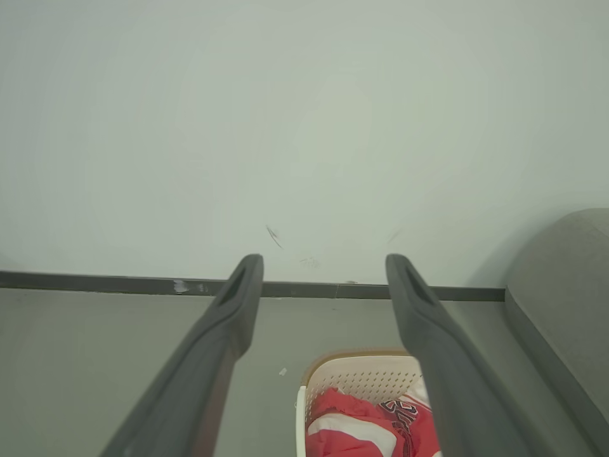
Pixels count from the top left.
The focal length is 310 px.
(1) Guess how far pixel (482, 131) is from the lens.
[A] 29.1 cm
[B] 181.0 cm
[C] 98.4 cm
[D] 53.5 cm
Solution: D
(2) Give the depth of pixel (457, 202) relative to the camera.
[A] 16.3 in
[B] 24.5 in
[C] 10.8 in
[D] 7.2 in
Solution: B
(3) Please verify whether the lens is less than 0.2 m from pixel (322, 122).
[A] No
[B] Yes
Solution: A
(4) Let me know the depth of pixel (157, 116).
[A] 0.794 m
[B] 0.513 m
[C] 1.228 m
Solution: B
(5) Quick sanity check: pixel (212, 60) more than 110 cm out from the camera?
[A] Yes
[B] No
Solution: B
